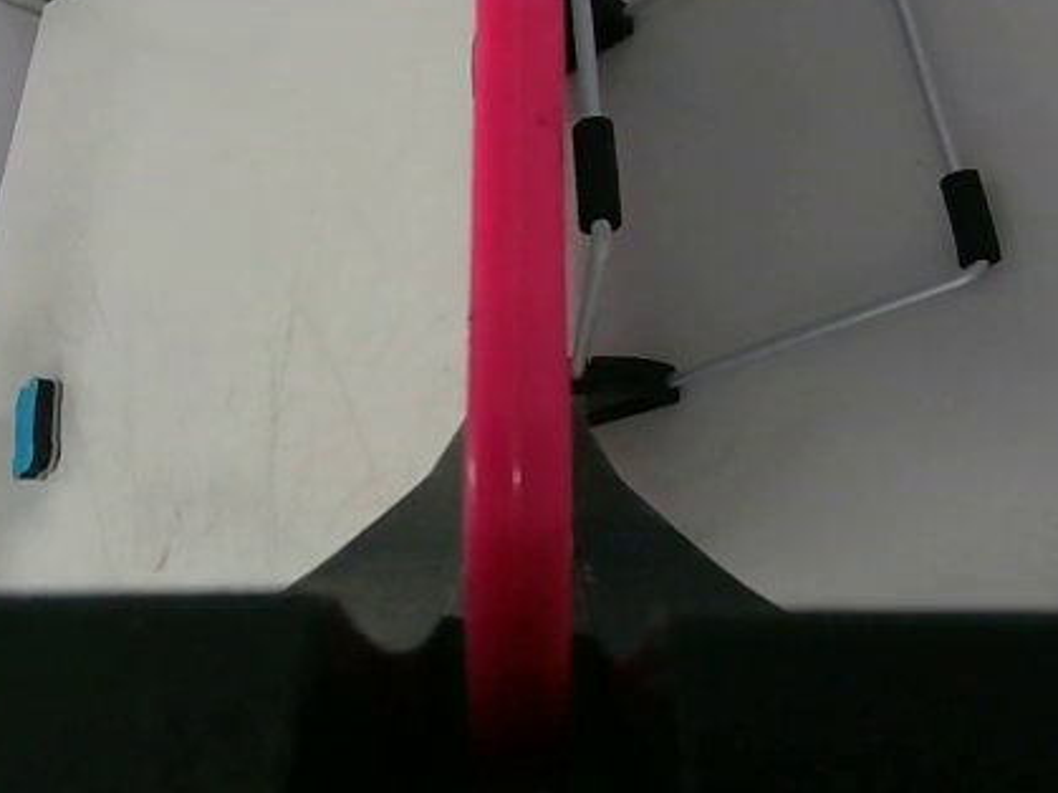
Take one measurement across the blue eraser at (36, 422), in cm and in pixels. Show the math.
Actual size ~ 7.2 cm
Opposite edges: (36, 380), (36, 478)
Size in pixels = 478 - 380 = 98 px
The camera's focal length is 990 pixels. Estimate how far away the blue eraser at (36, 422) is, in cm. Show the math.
Distance from the camera = focal length * actual size / size in pixels = 990 * 7.2 / 98 = 72.7 cm
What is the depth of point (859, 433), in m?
0.281
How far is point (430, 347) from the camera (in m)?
0.430
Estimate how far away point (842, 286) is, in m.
0.294
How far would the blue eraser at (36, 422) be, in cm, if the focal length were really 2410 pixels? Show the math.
Distance from the camera = focal length * actual size / size in pixels = 2410 * 7.2 / 98 = 177.1 cm
